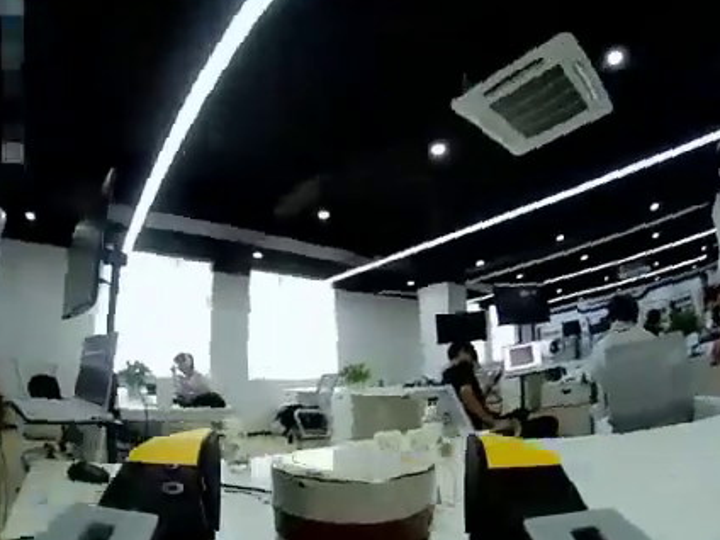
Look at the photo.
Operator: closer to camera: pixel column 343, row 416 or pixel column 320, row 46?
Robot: pixel column 320, row 46
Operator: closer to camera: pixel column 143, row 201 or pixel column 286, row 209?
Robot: pixel column 143, row 201
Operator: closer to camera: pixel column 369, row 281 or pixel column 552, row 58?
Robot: pixel column 552, row 58
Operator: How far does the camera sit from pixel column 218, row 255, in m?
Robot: 4.68
